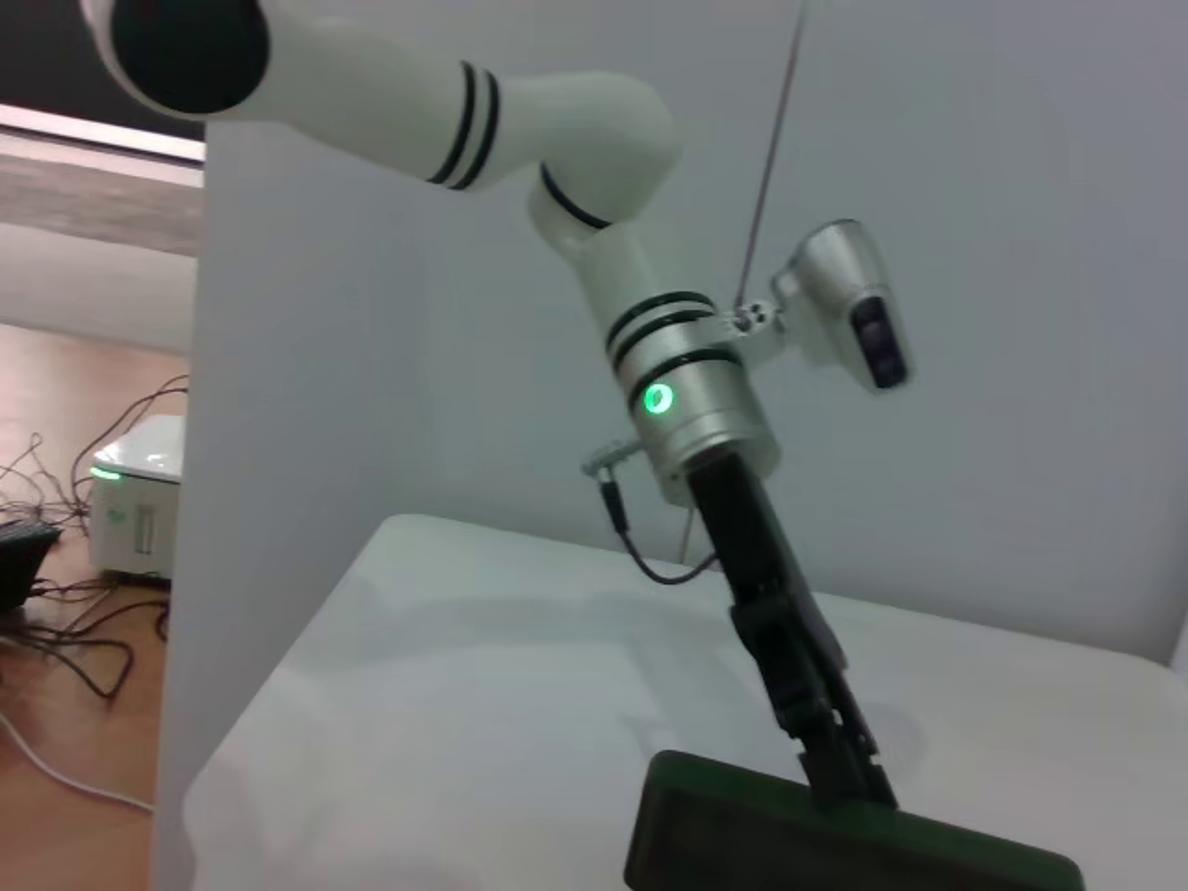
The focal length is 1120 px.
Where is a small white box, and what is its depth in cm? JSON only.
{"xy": [138, 490], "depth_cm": 218.7}
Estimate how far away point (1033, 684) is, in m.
0.762
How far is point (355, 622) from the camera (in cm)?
65.1
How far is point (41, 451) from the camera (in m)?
2.816
